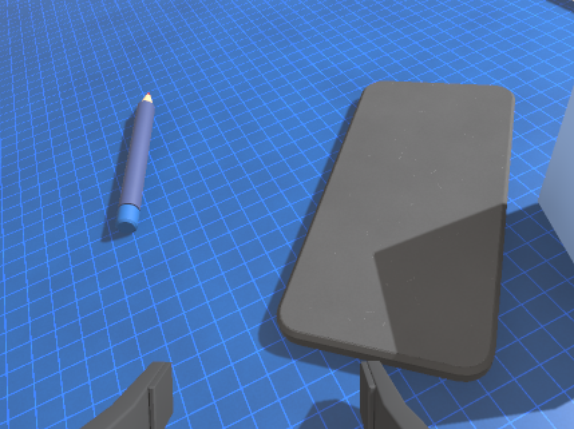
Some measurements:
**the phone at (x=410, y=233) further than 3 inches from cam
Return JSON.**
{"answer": true}

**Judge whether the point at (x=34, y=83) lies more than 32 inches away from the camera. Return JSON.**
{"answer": false}

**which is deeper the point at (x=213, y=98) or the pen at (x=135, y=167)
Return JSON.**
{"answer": "point at (x=213, y=98)"}

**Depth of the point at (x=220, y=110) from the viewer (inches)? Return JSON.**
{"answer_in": 11}

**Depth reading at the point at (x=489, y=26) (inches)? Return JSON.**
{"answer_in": 11}

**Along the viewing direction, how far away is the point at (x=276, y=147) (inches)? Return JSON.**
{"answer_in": 10}

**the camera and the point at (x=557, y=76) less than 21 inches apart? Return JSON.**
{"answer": true}

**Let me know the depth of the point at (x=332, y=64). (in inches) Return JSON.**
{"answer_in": 11}

